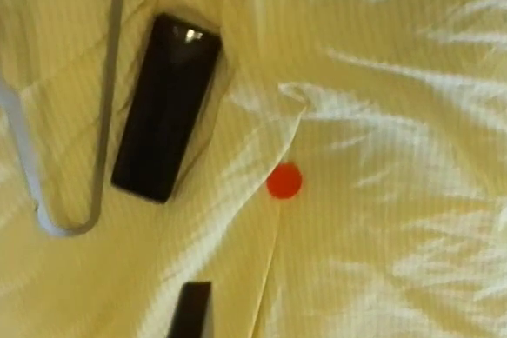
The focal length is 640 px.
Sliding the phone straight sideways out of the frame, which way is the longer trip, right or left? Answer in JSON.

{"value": "right"}

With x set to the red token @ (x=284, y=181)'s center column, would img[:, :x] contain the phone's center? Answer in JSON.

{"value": "yes"}

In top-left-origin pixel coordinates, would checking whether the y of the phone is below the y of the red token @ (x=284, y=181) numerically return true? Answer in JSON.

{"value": "yes"}

